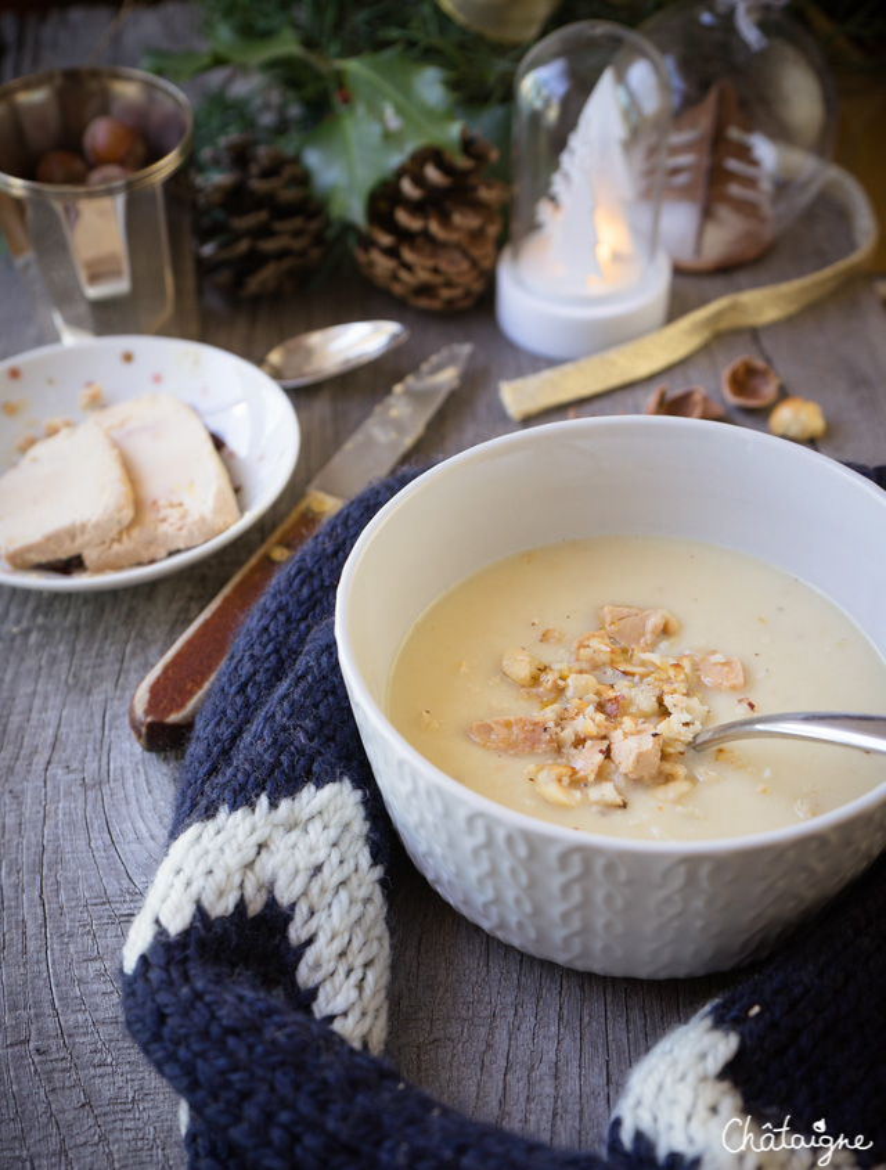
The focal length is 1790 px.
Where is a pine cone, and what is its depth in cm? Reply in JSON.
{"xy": [435, 227], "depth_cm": 62.1}
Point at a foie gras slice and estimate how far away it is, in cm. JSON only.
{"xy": [164, 482], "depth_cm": 54.6}
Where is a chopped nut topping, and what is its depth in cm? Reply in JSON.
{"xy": [609, 711], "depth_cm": 44.1}
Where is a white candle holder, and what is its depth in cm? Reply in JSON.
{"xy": [587, 193], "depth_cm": 62.5}
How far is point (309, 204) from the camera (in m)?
0.646
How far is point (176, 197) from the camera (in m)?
0.613
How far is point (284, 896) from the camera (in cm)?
42.4
